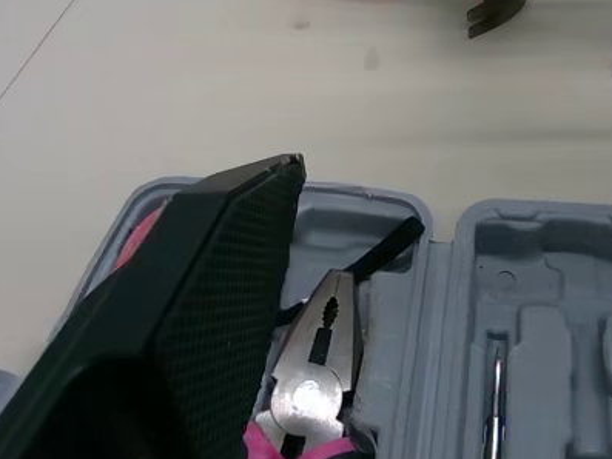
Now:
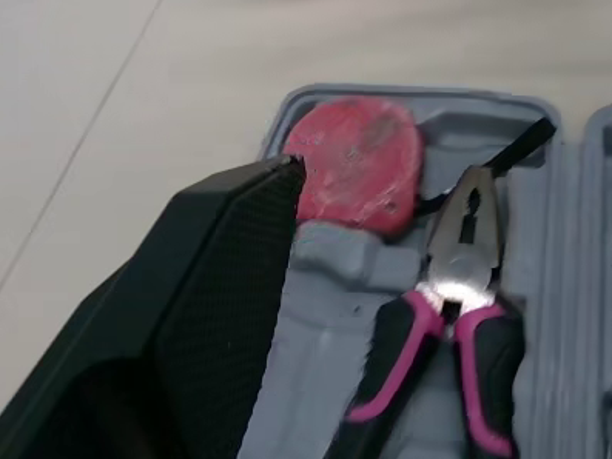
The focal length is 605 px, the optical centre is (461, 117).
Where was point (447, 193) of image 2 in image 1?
[305, 302]
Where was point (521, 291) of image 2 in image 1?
[374, 420]
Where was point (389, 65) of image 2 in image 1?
[262, 151]
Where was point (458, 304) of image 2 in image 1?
[302, 438]
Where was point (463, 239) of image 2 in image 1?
[313, 358]
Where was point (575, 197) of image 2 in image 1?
[441, 306]
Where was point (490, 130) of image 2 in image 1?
[358, 228]
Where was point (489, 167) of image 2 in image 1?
[351, 271]
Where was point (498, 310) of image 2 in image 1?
[347, 444]
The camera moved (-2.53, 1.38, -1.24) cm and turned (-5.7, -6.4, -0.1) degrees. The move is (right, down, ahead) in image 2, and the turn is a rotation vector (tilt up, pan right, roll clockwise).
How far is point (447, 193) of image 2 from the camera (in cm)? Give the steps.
Match in image 1: (305, 302)
Lens distortion: small
With the camera's turn undone = (305, 302) rotated by (5.7, 6.4, 0.1) degrees = (378, 234)
Parallax in x = 378 − 447 = -69 px
Pixels from centre = 378 − 461 = -83 px
Depth = (focal length × move right − pixels from centre × move ahead) / parallax = (605 × (-2.53) − (-83) × (-1.24)) / (-69) = (-1530.65 − 102.92) / (-69) = -1633.57 / (-69) = 23.7 cm
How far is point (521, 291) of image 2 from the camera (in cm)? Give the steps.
Match in image 1: (374, 420)
Lens distortion: small
With the camera's turn undone = (374, 420) rotated by (5.7, 6.4, 0.1) degrees = (444, 346)
Parallax in x = 444 − 521 = -77 px
Pixels from centre = 444 − 461 = -17 px
Depth = (focal length × move right − pixels from centre × move ahead) / parallax = (605 × (-2.53) − (-17) × (-1.24)) / (-77) = (-1530.65 − 21.08) / (-77) = -1551.73 / (-77) = 20.2 cm
